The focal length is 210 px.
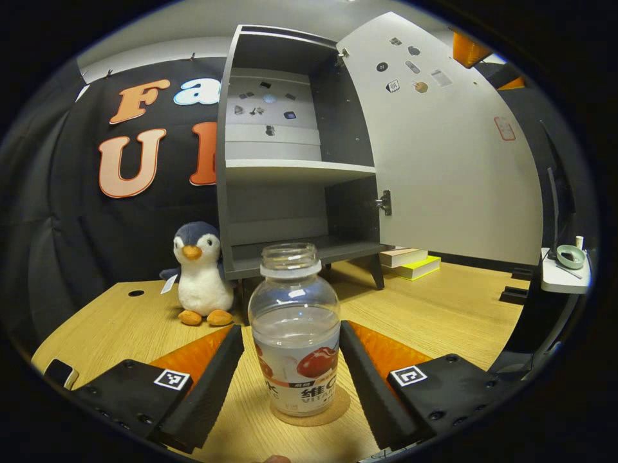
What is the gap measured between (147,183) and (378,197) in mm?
783

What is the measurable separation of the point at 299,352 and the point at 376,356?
0.047 m

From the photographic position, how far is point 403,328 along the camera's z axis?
31.6cm

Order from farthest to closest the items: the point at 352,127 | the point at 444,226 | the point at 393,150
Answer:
the point at 352,127, the point at 393,150, the point at 444,226

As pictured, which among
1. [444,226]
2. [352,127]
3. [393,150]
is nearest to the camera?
[444,226]

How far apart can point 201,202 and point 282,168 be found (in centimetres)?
46.9

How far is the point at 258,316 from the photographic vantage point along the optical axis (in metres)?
0.117

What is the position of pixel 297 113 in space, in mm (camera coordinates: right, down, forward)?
(-32, -515, 670)

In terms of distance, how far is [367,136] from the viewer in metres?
0.479

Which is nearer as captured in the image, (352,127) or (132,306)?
(132,306)

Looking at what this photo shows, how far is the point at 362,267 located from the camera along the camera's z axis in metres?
0.685

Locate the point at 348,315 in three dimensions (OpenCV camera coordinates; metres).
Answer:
(0.086, 0.197, 0.391)

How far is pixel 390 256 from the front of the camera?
55.5 centimetres

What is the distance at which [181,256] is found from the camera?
0.350m

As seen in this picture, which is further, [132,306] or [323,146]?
[323,146]

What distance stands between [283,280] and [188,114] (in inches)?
35.93

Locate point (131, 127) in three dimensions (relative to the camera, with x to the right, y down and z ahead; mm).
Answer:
(-726, -515, 511)

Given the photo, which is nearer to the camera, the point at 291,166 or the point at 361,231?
the point at 291,166

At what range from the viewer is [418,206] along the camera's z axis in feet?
1.215

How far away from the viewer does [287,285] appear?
0.121 metres

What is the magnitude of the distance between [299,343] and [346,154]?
0.599 meters

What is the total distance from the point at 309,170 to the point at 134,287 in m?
0.724

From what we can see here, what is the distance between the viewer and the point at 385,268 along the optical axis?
61.4 centimetres
